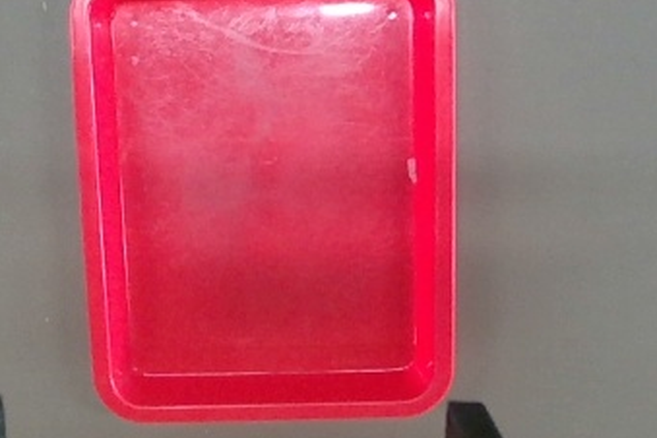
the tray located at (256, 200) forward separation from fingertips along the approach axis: 39.6 centimeters
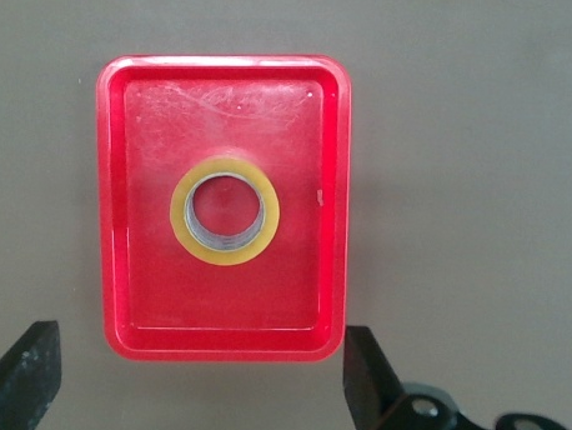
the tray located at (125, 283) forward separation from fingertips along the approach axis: 37.2 centimeters
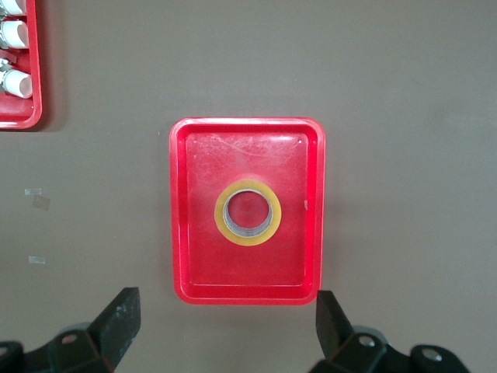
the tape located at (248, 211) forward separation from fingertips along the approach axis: 38.8 centimeters
